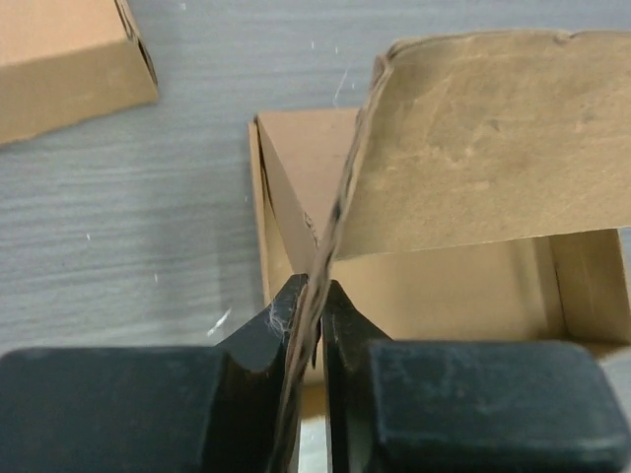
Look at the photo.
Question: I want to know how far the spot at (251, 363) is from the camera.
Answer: 69 millimeters

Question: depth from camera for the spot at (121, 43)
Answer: 237 millimeters

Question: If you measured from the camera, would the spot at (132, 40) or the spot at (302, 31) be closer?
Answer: the spot at (132, 40)

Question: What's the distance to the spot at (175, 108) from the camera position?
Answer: 299 millimeters

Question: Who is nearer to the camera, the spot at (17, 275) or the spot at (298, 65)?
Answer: the spot at (17, 275)

